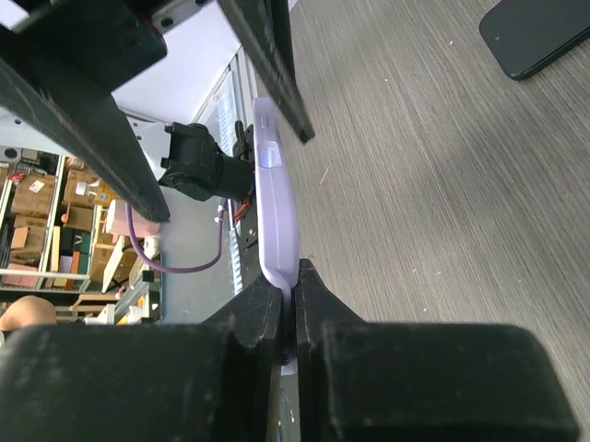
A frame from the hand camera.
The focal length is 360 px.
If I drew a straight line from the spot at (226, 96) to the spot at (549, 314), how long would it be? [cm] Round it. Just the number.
64
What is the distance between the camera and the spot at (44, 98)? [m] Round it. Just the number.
0.13
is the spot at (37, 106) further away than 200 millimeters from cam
no
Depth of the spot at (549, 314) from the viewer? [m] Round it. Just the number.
0.23
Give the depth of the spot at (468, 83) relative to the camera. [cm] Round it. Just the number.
30
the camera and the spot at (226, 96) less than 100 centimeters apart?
yes
